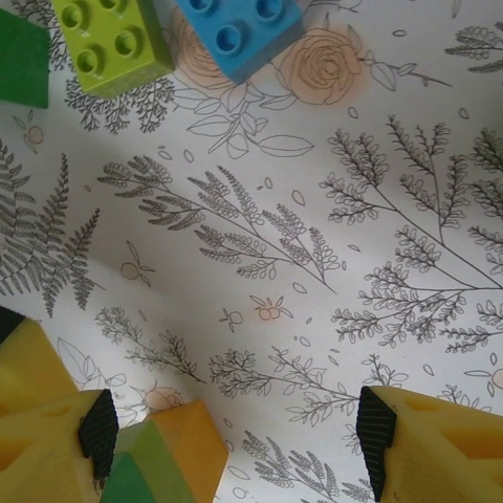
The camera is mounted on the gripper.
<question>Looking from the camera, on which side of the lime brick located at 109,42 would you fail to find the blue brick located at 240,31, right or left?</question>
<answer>left</answer>
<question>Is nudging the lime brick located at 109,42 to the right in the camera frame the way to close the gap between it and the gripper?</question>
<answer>yes</answer>
